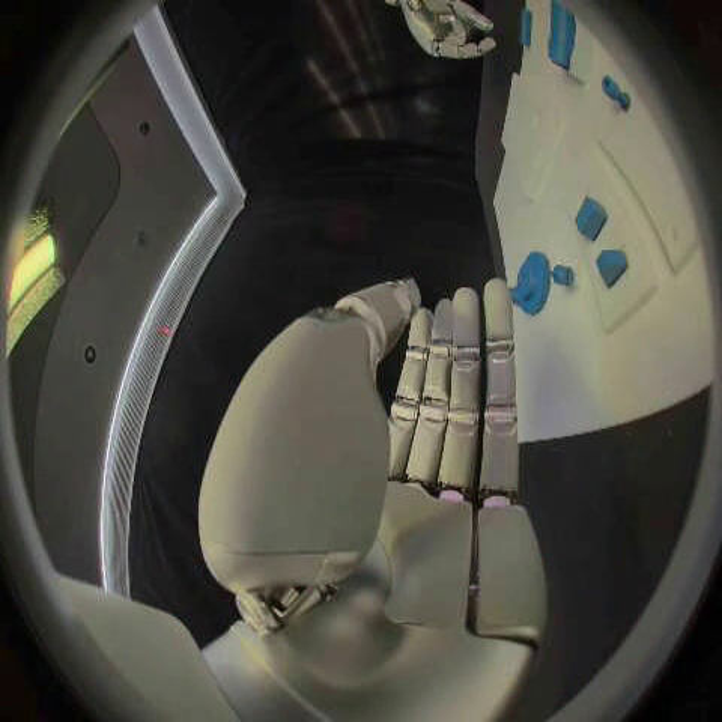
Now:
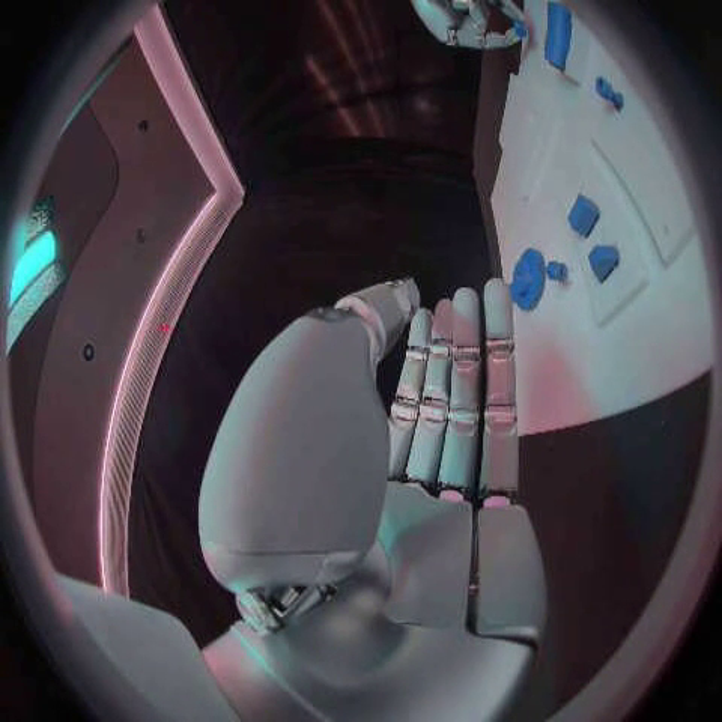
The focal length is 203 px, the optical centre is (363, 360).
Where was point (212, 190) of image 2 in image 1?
[213, 192]
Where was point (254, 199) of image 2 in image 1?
[256, 201]
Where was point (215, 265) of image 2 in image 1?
[216, 267]
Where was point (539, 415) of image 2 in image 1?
[542, 421]
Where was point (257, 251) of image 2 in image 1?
[258, 254]
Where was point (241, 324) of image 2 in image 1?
[242, 326]
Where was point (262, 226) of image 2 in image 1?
[263, 228]
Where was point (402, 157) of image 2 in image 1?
[403, 158]
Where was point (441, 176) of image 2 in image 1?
[442, 178]
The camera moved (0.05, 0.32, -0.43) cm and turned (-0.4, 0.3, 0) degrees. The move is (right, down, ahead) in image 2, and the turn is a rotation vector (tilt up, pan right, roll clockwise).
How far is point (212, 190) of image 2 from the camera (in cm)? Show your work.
Match in image 1: (213, 192)
Lens distortion: too large to triangulate
Depth ≈ 118.1 cm
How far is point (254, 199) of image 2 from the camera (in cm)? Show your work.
Match in image 1: (256, 201)
Lens distortion: too large to triangulate
Depth ≈ 138.3 cm
